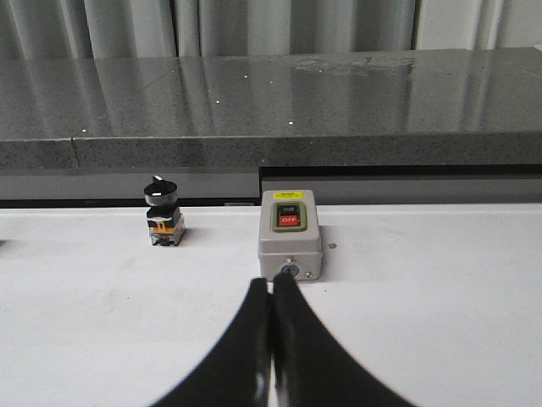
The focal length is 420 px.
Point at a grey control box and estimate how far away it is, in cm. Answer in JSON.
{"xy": [290, 241], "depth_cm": 37.5}
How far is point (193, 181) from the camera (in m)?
0.533
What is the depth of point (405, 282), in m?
0.392
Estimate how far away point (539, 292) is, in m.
0.374
